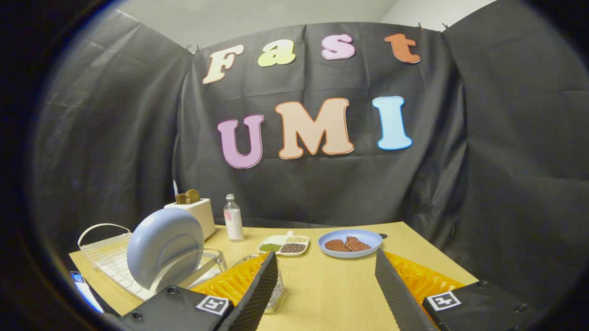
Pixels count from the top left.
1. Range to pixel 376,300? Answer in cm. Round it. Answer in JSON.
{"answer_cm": 28}
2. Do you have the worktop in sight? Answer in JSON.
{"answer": true}
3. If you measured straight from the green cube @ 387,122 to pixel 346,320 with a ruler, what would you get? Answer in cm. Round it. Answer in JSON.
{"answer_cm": null}
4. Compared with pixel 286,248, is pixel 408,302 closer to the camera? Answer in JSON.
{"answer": true}
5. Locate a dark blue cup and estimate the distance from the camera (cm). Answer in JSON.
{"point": null, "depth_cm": null}
